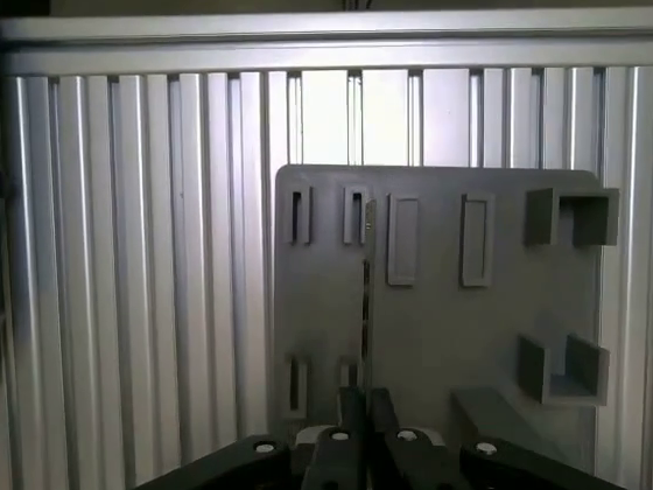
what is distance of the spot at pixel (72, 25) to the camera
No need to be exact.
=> 30 cm
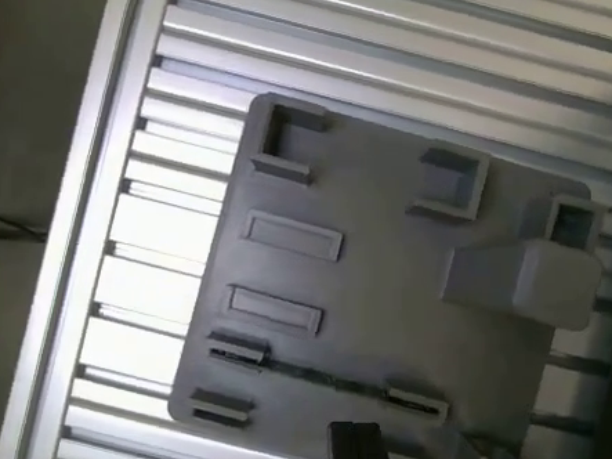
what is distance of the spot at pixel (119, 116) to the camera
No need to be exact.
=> 35 cm
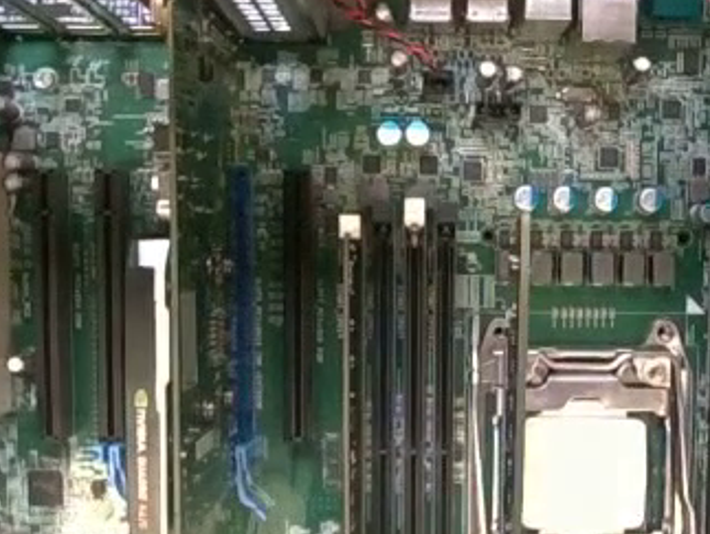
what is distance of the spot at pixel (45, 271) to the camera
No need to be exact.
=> 29 cm
